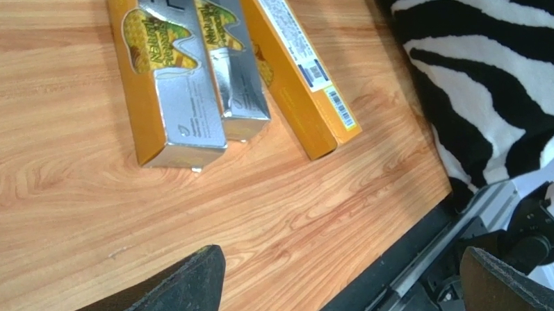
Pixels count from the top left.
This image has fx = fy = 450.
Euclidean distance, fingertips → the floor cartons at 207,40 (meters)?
0.262m in a straight line.
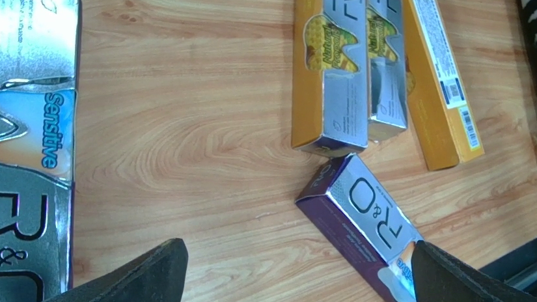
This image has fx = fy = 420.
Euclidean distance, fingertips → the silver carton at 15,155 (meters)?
0.151m in a straight line.
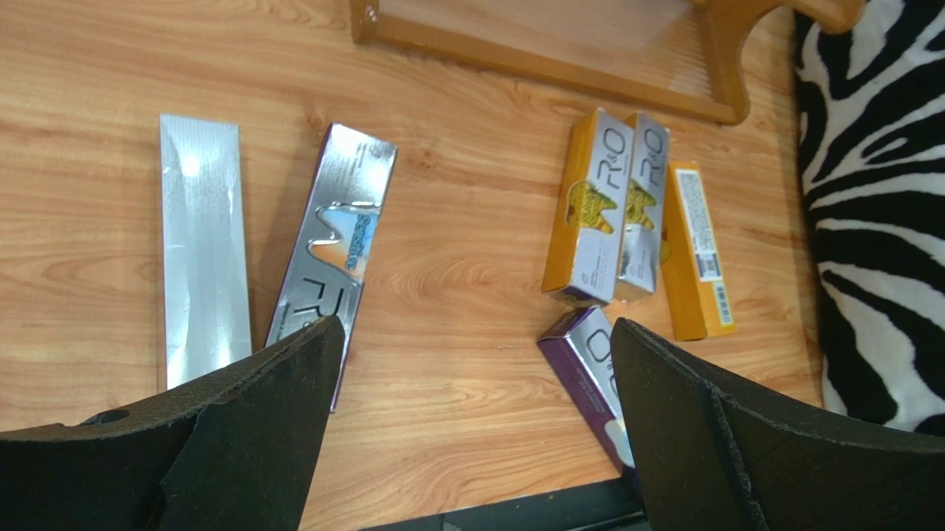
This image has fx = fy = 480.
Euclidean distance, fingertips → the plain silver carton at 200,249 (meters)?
0.183m in a straight line.
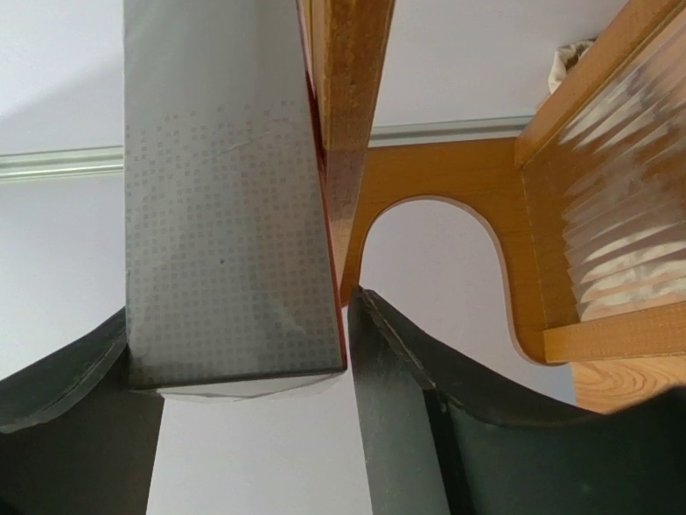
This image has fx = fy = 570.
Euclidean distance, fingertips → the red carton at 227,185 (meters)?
0.041m in a straight line.
